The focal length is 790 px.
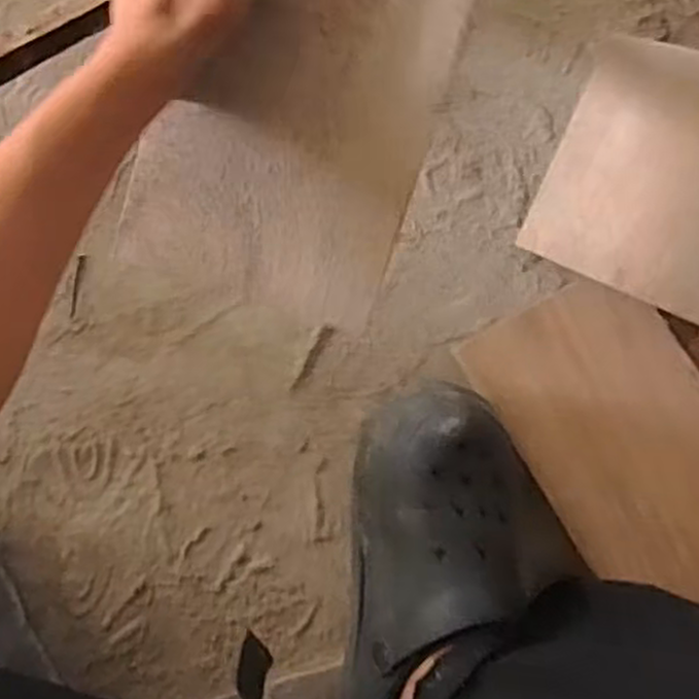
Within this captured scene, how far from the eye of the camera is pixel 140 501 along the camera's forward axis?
0.619 meters

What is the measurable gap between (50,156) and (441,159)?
16.41 inches

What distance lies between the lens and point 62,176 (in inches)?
11.61

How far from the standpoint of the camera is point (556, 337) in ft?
2.096

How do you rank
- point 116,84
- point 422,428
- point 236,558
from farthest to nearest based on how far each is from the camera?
point 236,558
point 422,428
point 116,84

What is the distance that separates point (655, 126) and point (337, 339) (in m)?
0.279

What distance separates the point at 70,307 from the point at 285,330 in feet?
0.574

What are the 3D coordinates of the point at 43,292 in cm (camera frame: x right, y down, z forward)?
(-12.6, -2.3, 30.8)

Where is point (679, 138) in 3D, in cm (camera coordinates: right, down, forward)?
(22.7, -15.2, 58.2)

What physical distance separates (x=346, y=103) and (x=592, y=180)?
28.8 cm

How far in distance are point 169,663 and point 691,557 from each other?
1.292 feet

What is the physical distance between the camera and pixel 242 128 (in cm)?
39.3

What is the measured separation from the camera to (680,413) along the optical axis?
2.145 feet

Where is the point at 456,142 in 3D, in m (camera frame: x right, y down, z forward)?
(0.085, -0.173, 0.653)

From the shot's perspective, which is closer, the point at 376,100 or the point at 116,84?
the point at 116,84

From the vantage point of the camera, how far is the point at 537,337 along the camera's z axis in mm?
639

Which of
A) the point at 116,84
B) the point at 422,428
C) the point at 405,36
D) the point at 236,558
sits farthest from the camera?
the point at 236,558

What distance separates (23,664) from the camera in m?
0.538

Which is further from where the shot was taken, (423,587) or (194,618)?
(194,618)

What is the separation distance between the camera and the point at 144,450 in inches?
24.34

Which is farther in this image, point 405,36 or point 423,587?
point 423,587

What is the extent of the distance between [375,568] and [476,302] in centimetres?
22.2

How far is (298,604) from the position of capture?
2.097ft
